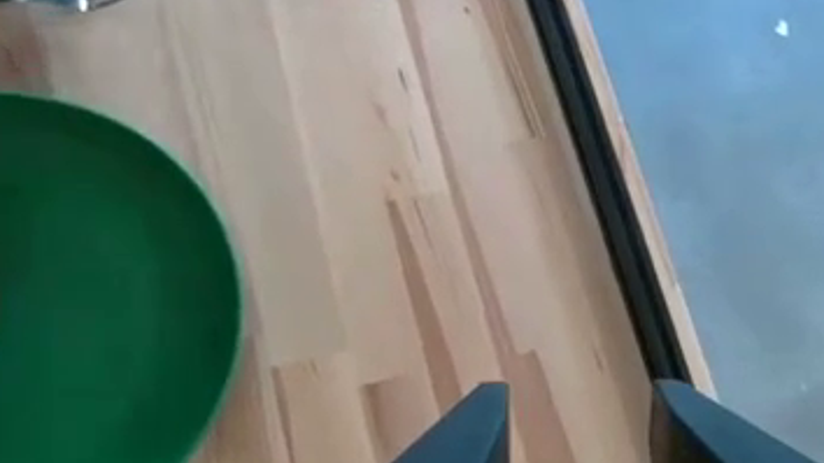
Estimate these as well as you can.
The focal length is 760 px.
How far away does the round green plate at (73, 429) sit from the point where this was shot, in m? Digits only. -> 0.409
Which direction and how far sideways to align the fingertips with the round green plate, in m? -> left: 0.254
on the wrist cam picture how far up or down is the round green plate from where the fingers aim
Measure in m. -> down: 0.162
